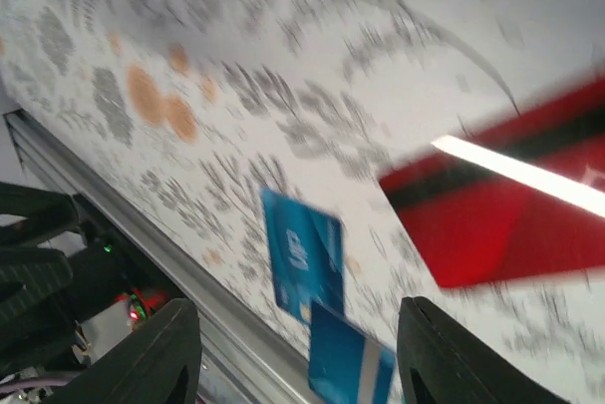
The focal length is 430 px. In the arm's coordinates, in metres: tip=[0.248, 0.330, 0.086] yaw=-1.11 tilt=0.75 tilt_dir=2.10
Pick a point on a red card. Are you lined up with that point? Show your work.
Red card: at (548, 201)
Spot straight below the gripper: (461, 188)
Offset right in the picture ≈ 0.025 m
Offset up in the picture ≈ 0.005 m, ignoring height (the point only appears below the landing spot because of the viewpoint)
Picture right, in the arm's axes = (cos(yaw), sin(yaw)) = (cos(-1.11), sin(-1.11)) = (0.445, -0.896)
Picture up, in the arm's axes = (-sin(yaw), cos(yaw)) = (0.896, 0.445)
Move = offset right × picture right + offset up × picture up = 0.025 × (0.445, -0.896) + 0.005 × (0.896, 0.445) = (0.016, -0.020) m
Target = tip + move = (0.248, 0.330) + (0.016, -0.020) = (0.264, 0.310) m
Distance to move = √(0.016² + (-0.020)²) = 0.026 m
Lined up (within 0.02 m)? 0.026 ≥ 0.02, so no
